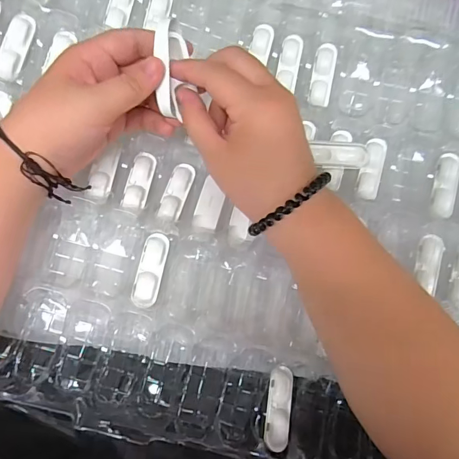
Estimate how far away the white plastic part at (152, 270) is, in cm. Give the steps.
Edges: (159, 232), (141, 308)
Actual size ≈ 6.5 cm
Apparent size = sqrt((159 - 141)^2 + (308 - 232)^2) = 78 px
Focal length ≈ 410 px
Distance from the camera = focal length * actual size / apparent size = 410 * 6.5 / 78 = 34.2 cm
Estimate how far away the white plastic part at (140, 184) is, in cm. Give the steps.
Edges: (147, 152), (131, 209)
Actual size ≈ 5.2 cm
Apparent size = sqrt((147 - 131)^2 + (209 - 152)^2) = 59 px
Distance from the camera = focal length * actual size / apparent size = 410 * 5.2 / 59 = 36.1 cm
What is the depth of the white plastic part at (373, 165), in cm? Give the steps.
Edges: (378, 138), (364, 199)
Actual size ≈ 5.9 cm
Apparent size = sqrt((378 - 364)^2 + (199 - 138)^2) = 63 px
Distance from the camera = focal length * actual size / apparent size = 410 * 5.9 / 63 = 38.4 cm
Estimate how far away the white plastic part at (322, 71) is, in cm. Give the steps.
Edges: (328, 43), (317, 106)
Actual size ≈ 6.3 cm
Apparent size = sqrt((328 - 317)^2 + (106 - 43)^2) = 64 px
Distance from the camera = focal length * actual size / apparent size = 410 * 6.3 / 64 = 40.4 cm
